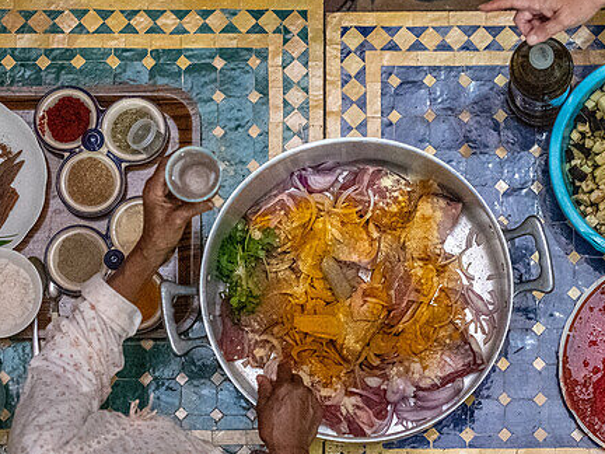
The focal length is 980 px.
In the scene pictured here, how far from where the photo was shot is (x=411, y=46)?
2552mm

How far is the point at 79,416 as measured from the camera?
211 centimetres

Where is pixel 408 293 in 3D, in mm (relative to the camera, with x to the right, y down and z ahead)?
(251, 158, 2311)

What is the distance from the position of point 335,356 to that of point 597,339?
0.66 m

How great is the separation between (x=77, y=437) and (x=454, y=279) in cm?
95

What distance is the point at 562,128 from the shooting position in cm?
237

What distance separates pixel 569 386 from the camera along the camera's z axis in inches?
95.3

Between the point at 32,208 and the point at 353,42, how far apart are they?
3.05ft

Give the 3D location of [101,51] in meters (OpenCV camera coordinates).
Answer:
(-0.53, -0.46, 2.59)

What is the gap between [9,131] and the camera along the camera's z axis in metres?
2.48

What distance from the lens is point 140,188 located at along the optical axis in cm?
254

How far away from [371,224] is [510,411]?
0.60 m

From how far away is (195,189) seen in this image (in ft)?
7.31

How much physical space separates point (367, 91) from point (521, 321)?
28.2 inches

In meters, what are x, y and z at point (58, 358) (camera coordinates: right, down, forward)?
(-0.55, 0.30, 2.20)

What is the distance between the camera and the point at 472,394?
2.45 meters

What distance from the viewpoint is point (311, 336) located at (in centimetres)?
232

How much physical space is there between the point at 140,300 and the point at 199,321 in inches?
6.2
